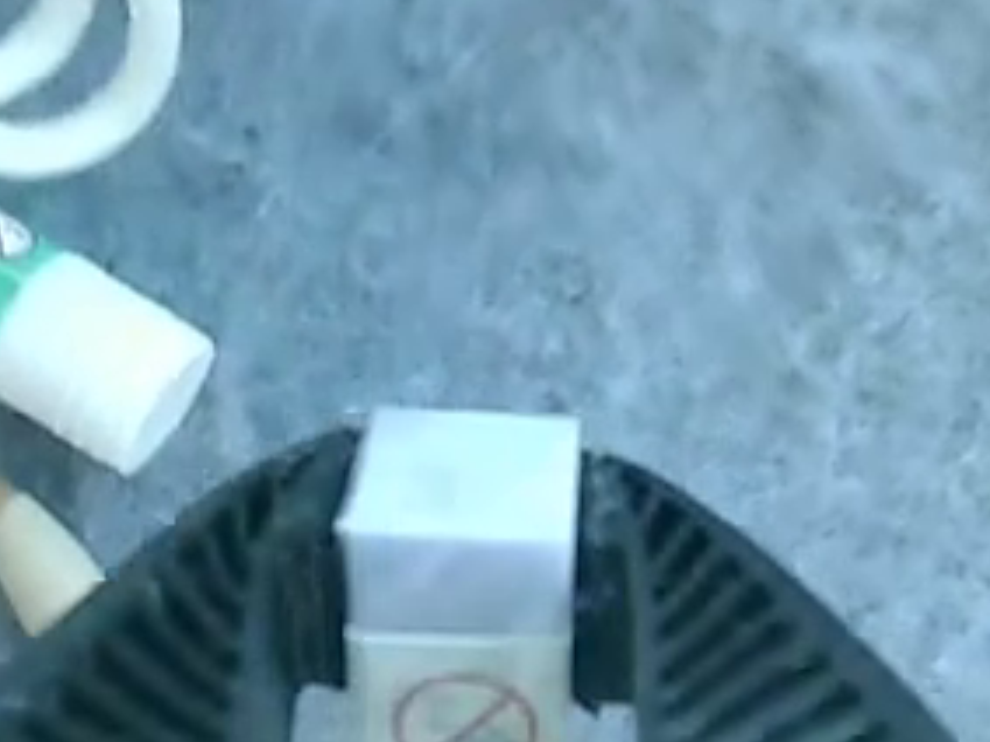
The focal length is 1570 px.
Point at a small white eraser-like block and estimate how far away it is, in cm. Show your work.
Location: (456, 733)
Opposite edges: (358, 721), (564, 721)
Apparent span = 564 − 358 = 206 px
Physical span ≈ 1.6 cm
Depth = focal length × physical span / apparent span = 1570 × 1.6 / 206 = 12.2 cm
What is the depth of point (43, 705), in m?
0.09
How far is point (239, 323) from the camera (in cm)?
21.1
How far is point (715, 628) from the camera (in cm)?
10.5
